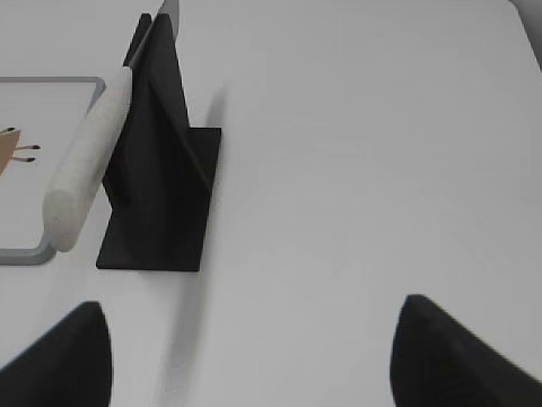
on the wrist cam picture how far up or down is the blade at x=169, y=7 from where the fingers aim
In centimetres, please. Just the number. Positive means down.
-5.0

Tell me the sideways offset of the blade at x=169, y=7 relative to the end effector. In centimetres, please. Just the number. Count right as positive.
-6.1

Estimate depth: the blade at x=169, y=7. In centimetres, please. Just the number.
44.8

